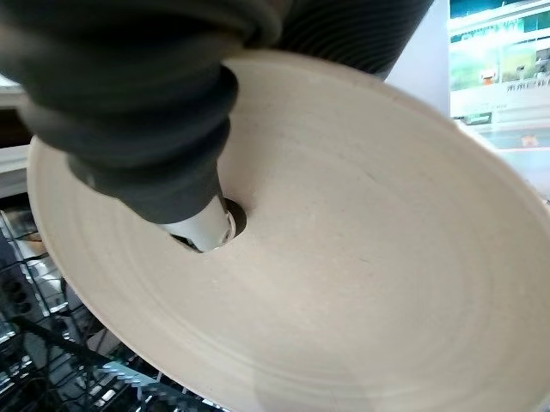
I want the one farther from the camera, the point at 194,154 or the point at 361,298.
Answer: The point at 361,298.
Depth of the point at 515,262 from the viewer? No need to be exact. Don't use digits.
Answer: Seven centimetres.
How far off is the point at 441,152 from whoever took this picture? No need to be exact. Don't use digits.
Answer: Six centimetres.
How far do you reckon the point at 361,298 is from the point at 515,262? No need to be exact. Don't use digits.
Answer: Six centimetres.
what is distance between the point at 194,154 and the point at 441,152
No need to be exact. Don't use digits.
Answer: Six centimetres.
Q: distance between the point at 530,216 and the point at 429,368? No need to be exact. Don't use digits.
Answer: Eight centimetres.
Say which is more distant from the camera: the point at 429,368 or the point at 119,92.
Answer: The point at 429,368.
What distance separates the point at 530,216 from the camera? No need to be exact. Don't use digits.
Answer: Six centimetres.
